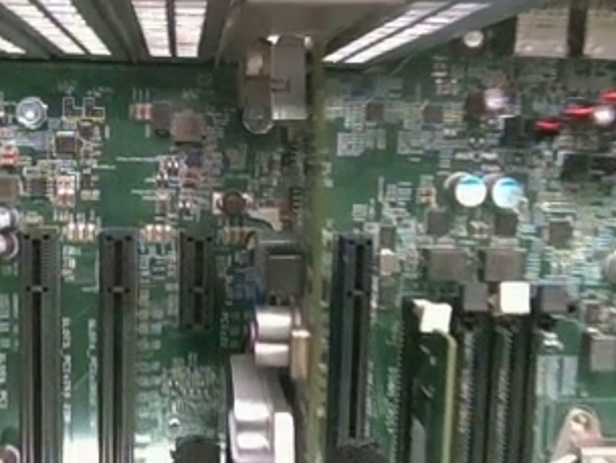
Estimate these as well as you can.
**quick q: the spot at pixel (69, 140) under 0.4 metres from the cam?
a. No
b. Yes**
b

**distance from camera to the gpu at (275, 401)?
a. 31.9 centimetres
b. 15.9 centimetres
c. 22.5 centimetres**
b

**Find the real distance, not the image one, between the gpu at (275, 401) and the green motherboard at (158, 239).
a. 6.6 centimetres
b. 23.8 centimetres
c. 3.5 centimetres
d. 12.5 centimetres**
a

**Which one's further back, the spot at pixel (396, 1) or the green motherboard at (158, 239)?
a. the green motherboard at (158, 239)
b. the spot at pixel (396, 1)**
a

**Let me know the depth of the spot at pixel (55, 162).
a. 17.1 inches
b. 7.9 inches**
b

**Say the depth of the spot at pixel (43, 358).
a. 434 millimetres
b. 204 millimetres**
b

